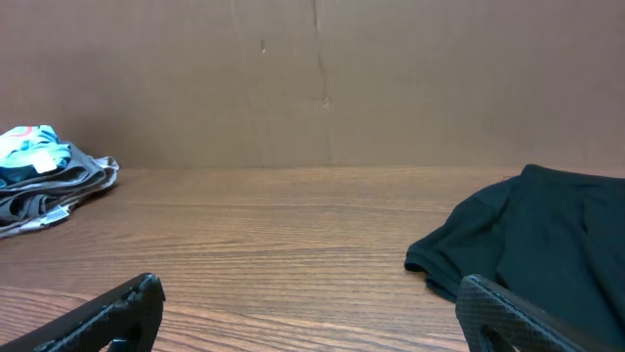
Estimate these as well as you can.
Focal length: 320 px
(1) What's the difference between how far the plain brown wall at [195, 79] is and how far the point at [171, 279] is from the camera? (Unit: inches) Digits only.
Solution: 9.0
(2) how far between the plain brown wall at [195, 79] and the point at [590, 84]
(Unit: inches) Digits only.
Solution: 26.6
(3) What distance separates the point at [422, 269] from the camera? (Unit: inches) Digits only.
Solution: 13.9
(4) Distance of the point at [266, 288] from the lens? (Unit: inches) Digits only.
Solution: 14.1
